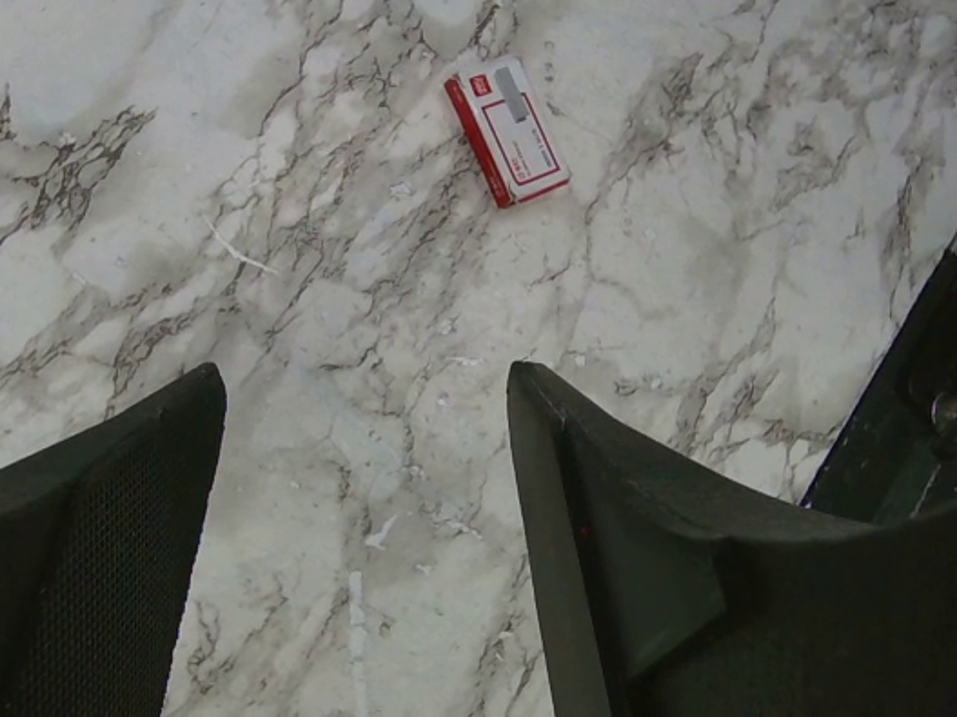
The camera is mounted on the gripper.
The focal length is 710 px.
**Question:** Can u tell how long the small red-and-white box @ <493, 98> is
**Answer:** 6.9 centimetres

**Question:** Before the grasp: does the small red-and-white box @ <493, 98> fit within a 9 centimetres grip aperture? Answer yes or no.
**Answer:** yes

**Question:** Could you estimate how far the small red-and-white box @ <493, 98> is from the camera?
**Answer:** 34.6 centimetres

